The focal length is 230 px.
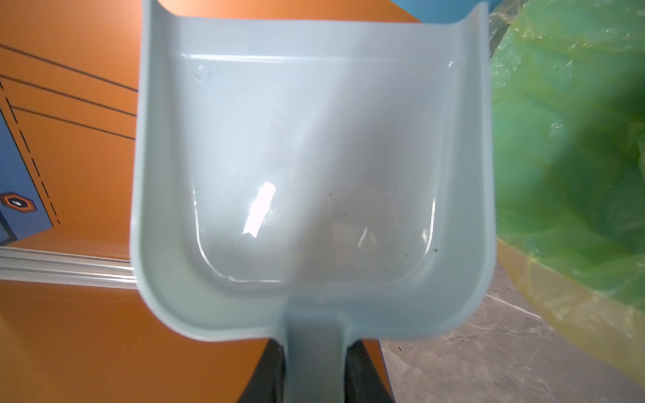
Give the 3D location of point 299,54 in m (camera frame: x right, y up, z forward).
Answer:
(-0.006, 0.059, 0.100)

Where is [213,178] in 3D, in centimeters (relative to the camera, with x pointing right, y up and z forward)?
(-4.4, 0.8, 9.9)

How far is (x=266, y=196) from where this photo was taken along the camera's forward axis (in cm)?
10.1

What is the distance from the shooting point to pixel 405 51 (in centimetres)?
9.9

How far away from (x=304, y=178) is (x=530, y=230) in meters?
0.190

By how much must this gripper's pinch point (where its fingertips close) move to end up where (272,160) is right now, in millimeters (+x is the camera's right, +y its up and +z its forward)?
(-18, 67, 8)

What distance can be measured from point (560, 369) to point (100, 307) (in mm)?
822

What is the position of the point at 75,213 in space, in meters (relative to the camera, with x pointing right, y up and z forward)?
(-0.450, -0.029, 0.426)

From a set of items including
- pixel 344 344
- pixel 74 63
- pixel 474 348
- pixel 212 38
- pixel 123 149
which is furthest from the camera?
pixel 474 348

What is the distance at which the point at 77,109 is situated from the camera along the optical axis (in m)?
0.313

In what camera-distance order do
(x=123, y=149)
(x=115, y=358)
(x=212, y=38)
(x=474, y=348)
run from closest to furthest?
1. (x=212, y=38)
2. (x=123, y=149)
3. (x=474, y=348)
4. (x=115, y=358)

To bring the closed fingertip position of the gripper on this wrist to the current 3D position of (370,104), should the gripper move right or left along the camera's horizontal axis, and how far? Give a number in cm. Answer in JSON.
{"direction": "right", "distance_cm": 2.6}

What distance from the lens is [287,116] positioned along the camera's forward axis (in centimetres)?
10.2

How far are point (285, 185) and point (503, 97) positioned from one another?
25.2 cm

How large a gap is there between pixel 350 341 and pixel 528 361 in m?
0.453

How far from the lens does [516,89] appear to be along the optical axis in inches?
8.83

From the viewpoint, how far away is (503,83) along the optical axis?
8.53 inches

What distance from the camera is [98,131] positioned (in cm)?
33.6

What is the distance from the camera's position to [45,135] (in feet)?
1.081

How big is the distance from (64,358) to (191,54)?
2.057 ft

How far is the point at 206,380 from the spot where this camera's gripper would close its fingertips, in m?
0.539

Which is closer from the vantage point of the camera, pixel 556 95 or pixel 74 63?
pixel 556 95

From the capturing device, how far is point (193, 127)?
0.098 metres

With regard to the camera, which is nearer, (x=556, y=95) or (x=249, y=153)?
(x=249, y=153)

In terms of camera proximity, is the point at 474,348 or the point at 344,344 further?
the point at 474,348

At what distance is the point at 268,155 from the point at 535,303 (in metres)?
0.185

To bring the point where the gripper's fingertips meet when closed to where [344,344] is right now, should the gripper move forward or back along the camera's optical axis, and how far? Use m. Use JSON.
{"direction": "back", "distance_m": 0.022}
